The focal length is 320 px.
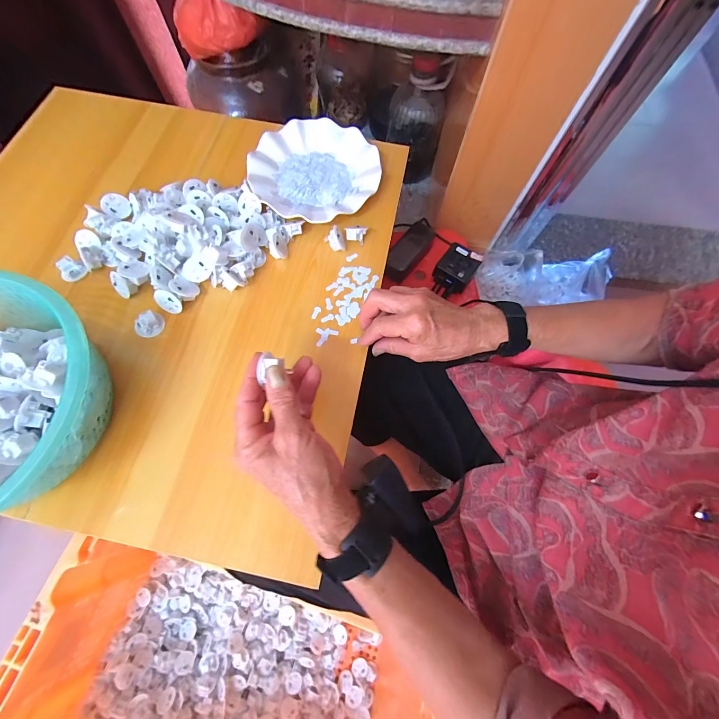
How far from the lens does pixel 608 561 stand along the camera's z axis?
241 mm

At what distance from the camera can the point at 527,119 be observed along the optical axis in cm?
66.2

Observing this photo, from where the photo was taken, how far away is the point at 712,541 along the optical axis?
185 millimetres

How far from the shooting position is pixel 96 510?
31.3 cm

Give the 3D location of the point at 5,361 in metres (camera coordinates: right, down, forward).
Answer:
(-0.328, 0.002, 0.292)

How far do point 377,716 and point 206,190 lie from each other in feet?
3.284

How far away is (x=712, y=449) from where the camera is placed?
0.227 meters

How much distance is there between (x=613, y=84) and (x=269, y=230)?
25.90 inches

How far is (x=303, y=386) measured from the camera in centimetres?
29.6

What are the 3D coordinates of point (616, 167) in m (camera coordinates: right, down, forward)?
(0.989, -0.740, 1.219)

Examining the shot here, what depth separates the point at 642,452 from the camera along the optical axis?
271mm

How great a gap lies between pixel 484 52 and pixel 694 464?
0.669 meters

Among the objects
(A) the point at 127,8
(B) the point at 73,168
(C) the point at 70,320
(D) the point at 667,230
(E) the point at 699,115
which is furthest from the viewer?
(E) the point at 699,115

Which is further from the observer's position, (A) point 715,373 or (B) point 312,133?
(B) point 312,133

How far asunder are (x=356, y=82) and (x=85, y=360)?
1.172 meters

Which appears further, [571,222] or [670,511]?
[571,222]

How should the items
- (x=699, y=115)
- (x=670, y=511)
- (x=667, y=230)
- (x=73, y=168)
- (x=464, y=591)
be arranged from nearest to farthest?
(x=670, y=511)
(x=464, y=591)
(x=73, y=168)
(x=667, y=230)
(x=699, y=115)

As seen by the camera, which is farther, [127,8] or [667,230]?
[667,230]

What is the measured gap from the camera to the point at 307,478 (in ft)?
0.777

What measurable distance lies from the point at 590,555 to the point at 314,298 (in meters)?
0.366

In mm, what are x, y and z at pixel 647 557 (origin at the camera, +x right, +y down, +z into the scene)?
(205, 140, 224)

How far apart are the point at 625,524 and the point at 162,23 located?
1387 millimetres

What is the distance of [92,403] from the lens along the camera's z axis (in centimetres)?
30.1
